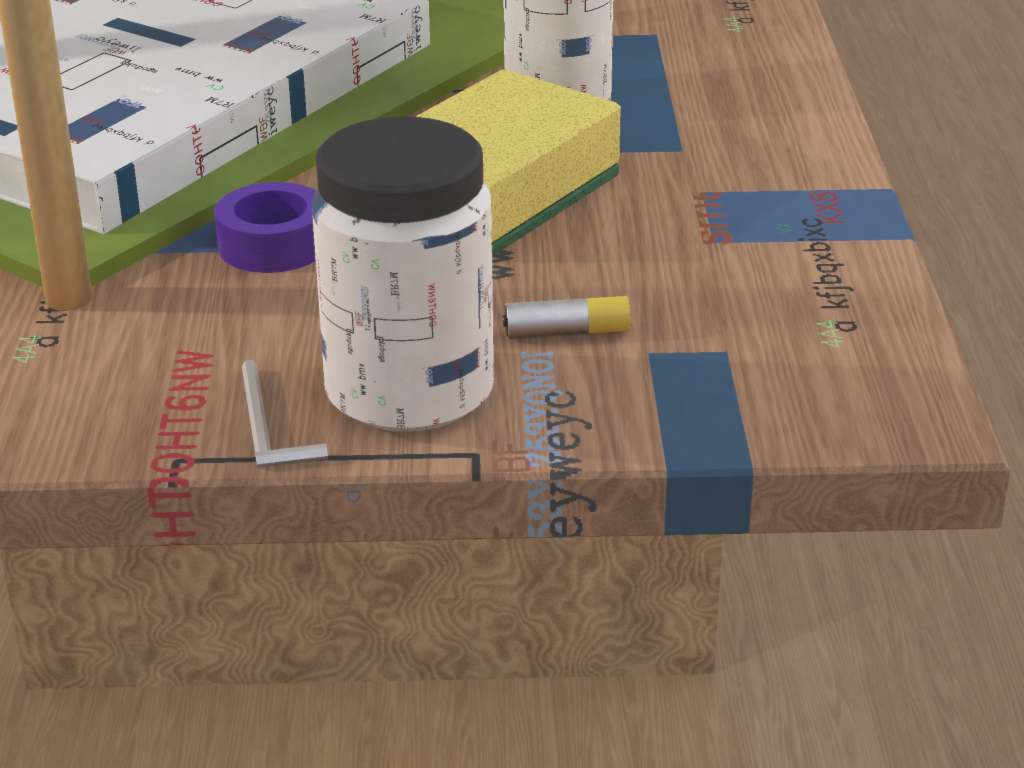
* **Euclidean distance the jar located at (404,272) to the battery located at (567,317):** 11 cm.
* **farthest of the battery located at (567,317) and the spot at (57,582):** The spot at (57,582).
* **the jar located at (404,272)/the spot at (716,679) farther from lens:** The spot at (716,679).
